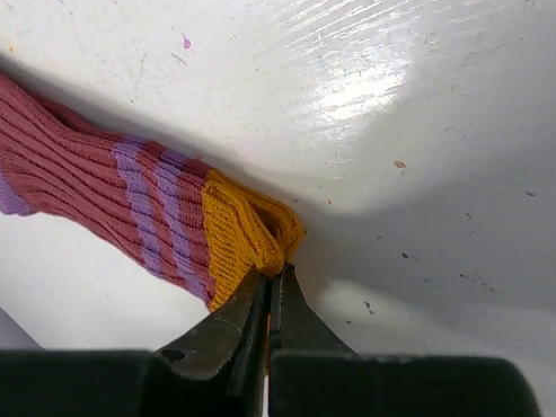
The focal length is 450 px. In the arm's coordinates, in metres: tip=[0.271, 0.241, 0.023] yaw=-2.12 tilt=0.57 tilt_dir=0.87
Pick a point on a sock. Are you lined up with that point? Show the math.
Sock: pixel (195, 227)
Going straight down, the gripper lands at: (293, 249)
Gap right in the image ≈ -0.036 m
Gap up in the image ≈ 0.001 m
Image right, in the arm's axes = (cos(yaw), sin(yaw)) = (cos(-2.12), sin(-2.12)) = (-0.522, -0.853)
Image up, in the arm's axes = (-sin(yaw), cos(yaw)) = (0.853, -0.522)
Move = gap right · image right + gap up · image up = -0.036 · (-0.522, -0.853) + 0.001 · (0.853, -0.522) = (0.020, 0.030) m
Goal = tip + move = (0.271, 0.241) + (0.020, 0.030) = (0.291, 0.271) m
Length of the move = √(0.020² + 0.030²) = 0.036 m
Lined up (within 0.02 m)? 0.036 ≥ 0.02, so no
